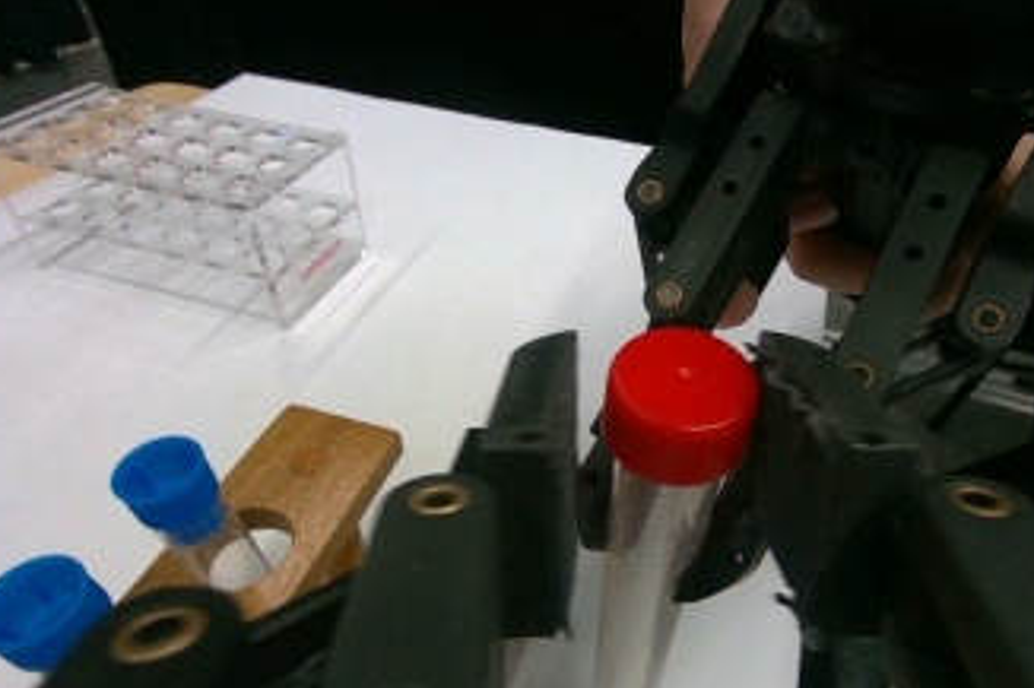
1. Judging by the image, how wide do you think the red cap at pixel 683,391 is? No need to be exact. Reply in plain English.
2 centimetres wide.
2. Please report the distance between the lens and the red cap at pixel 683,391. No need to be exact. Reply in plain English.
It's about 9 centimetres away.
